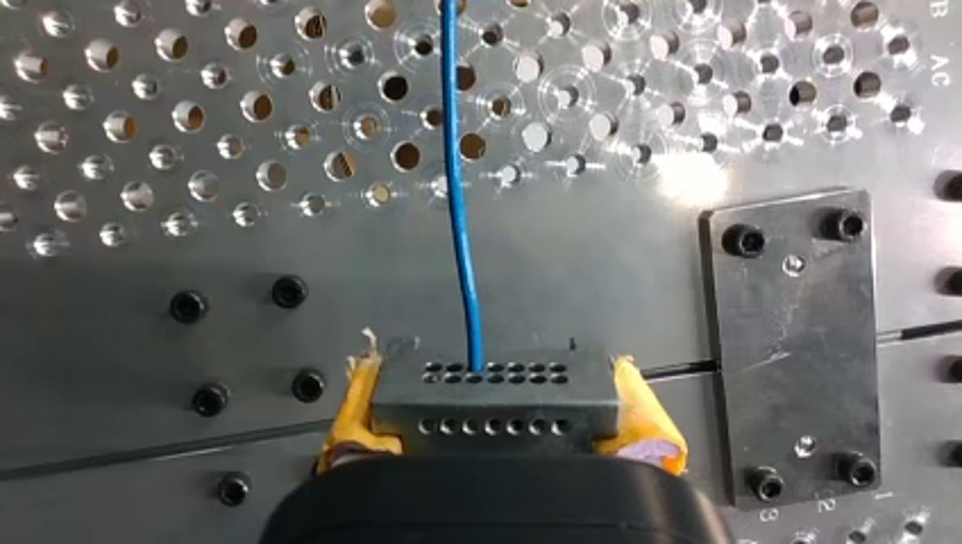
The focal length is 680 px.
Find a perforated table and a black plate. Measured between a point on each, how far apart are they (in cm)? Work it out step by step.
Perforated table: at (171, 146), depth ≈ 20.1 cm
Black plate: at (795, 341), depth ≈ 21.7 cm
Offset across the image ≈ 19.9 cm
Depth offset = 21.7 − 20.1 = 1.6 cm
Straight-line distance = √(offset across the image² + depth offset²) = √(19.9² + 1.6²) = 20.0 cm
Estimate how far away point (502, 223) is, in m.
0.21
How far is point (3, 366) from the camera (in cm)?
21.1
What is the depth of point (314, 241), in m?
0.21
